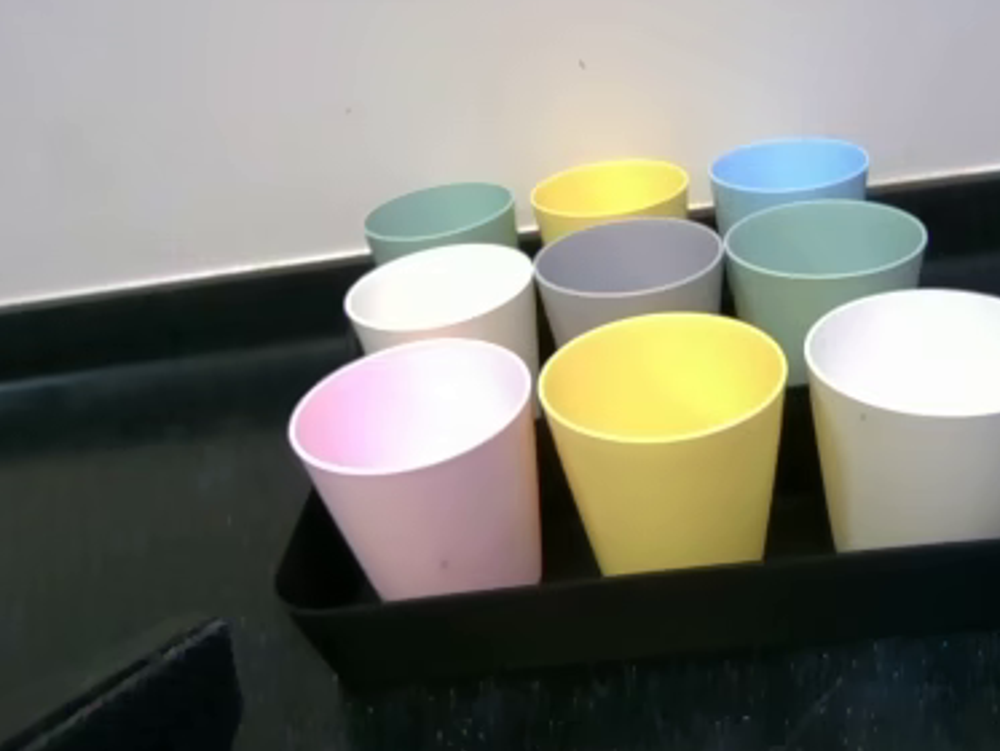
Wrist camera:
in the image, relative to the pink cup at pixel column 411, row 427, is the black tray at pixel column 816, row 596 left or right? right
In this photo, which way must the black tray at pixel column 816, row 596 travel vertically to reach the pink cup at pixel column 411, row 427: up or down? up
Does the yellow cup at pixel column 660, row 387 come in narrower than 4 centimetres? nope
